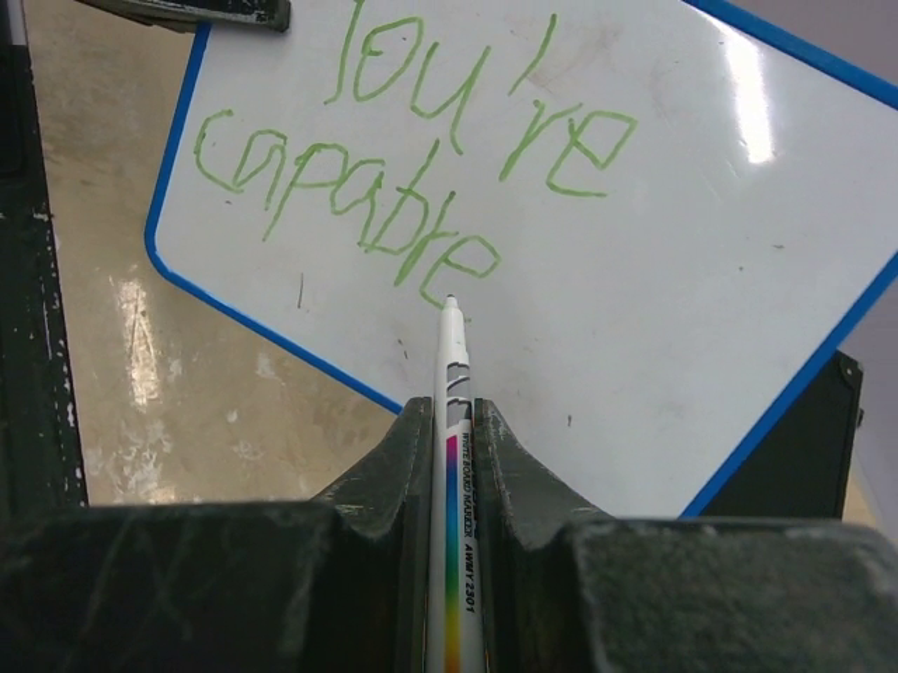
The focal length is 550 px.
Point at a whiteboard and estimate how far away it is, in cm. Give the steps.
Location: (650, 202)
Edge pixels: (197, 37), (841, 338)
Size in pixels = √((841 - 197)² + (338 - 37)²) = 711 px
Real size ≈ 29.5 cm
Depth = focal length · real size / size in pixels = 550 · 29.5 / 711 = 22.8 cm
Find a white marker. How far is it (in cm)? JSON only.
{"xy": [453, 599], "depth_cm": 8.9}
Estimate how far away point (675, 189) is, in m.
0.215
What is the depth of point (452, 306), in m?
0.175
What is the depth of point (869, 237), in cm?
20.3
